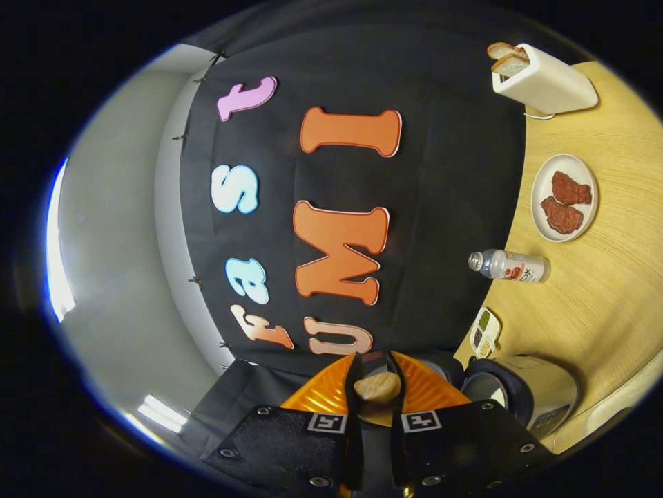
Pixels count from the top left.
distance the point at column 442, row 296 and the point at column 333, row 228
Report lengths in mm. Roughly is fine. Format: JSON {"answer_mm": 447}
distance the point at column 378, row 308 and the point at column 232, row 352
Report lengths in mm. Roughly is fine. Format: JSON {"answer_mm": 1063}
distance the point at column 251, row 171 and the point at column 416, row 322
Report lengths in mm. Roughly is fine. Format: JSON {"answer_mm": 854}
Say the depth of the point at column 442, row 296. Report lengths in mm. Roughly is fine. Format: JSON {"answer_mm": 669}
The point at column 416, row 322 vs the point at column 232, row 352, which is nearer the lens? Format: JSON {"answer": "point at column 416, row 322"}
